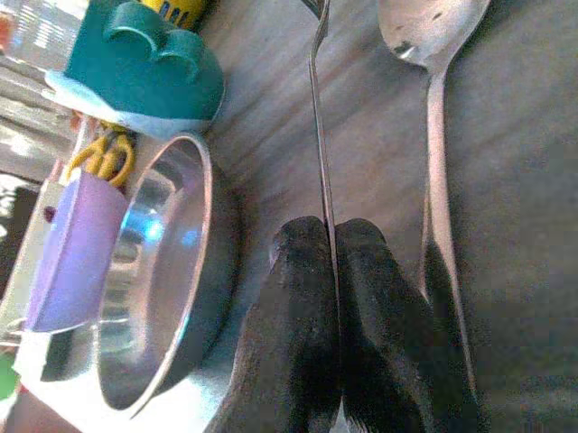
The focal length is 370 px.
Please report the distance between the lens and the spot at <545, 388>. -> Approximately 7.4 centimeters
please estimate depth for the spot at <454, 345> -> Approximately 8.9 centimeters
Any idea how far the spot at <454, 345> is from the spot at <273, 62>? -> Approximately 17.7 centimeters
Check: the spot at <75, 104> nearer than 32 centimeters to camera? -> Yep
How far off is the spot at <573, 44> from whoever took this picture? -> Approximately 8.7 centimeters
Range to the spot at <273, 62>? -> Approximately 21.0 centimeters
